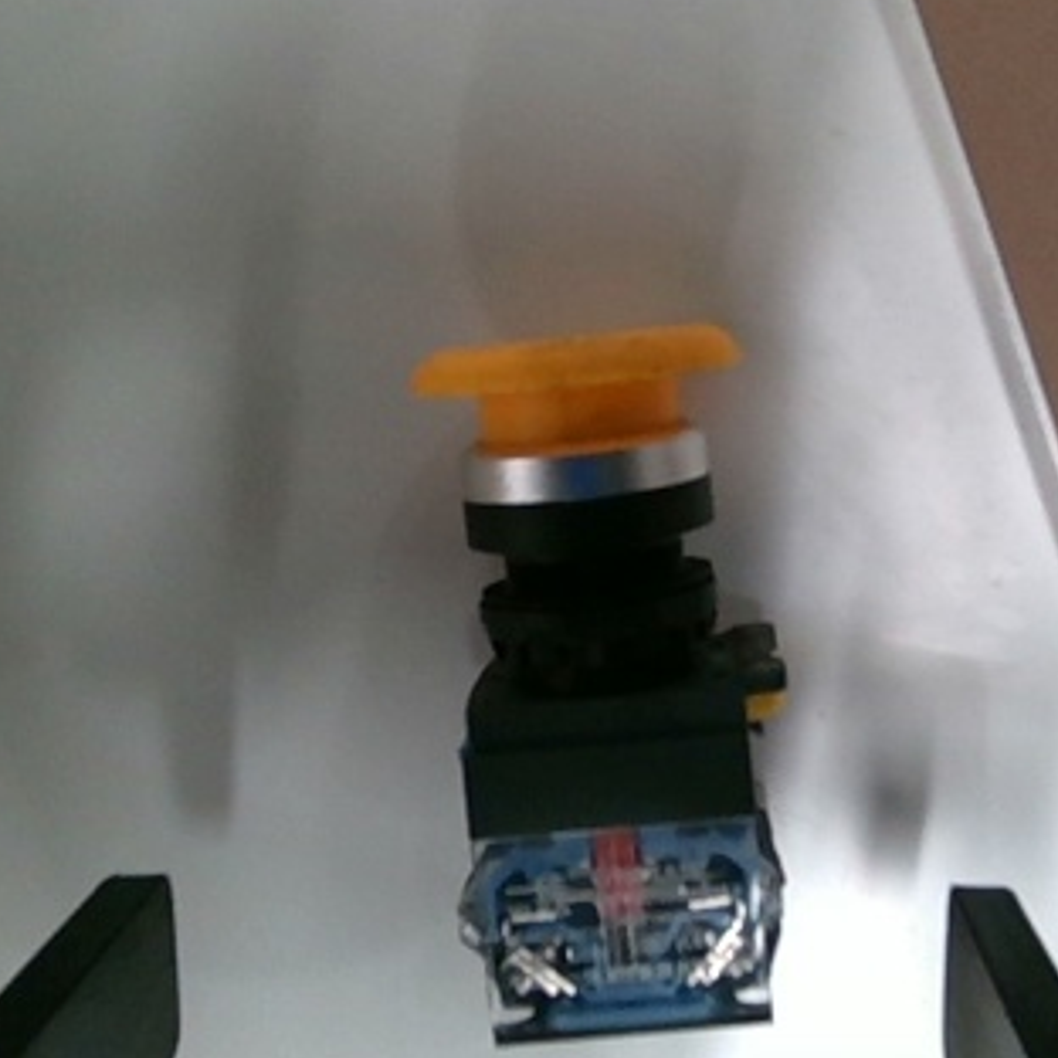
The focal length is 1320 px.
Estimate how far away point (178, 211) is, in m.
0.18
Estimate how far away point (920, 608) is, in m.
0.17
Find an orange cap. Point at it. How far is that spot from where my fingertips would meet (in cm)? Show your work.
Where the fingertips would meet: at (573, 917), depth: about 16.4 cm
Orange cap: at (601, 391), depth: about 14.6 cm
Forward = object depth - fingertip depth = 14.6 - 16.4 = -1.8 cm
Right of the fingertips: about 0.4 cm
Down from the fingertips: about -6.5 cm
Straight-line distance = sqrt(forward^2 + right^2 + down^2) = sqrt((-1.8)^2 + 0.4^2 + (-6.5)^2) = 6.8 cm
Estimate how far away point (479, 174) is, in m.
0.17
